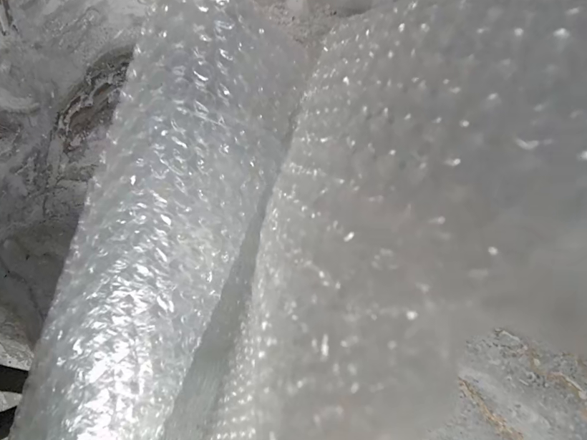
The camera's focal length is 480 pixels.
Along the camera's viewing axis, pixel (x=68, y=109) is 31cm out.
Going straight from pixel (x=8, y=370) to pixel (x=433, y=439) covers 22cm.
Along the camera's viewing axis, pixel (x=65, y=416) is 19cm out.
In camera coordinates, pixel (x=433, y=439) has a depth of 22cm.
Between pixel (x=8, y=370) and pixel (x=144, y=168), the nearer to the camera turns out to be pixel (x=144, y=168).
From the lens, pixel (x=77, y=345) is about 18cm away.
